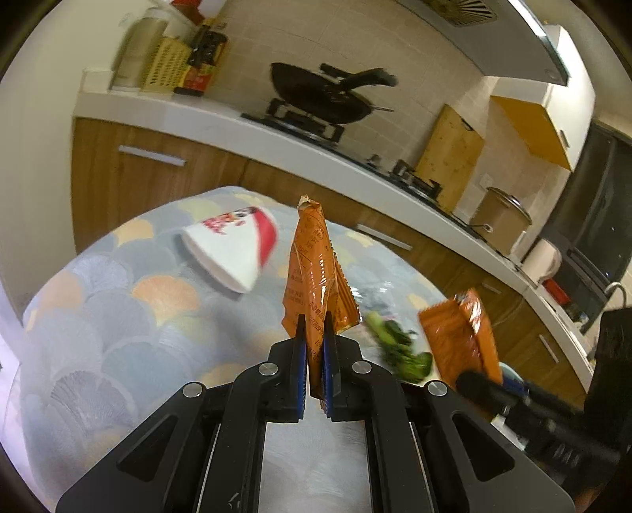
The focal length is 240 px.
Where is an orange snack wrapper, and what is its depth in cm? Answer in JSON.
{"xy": [314, 272], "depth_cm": 11.1}
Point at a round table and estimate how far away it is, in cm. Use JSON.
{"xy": [118, 335], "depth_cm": 11.7}
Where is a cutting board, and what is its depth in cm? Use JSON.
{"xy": [450, 158], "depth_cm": 92.4}
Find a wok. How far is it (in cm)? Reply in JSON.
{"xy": [328, 94], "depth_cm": 45.6}
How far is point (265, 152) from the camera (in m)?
0.353
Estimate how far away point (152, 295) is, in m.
0.156
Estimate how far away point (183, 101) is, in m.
0.336
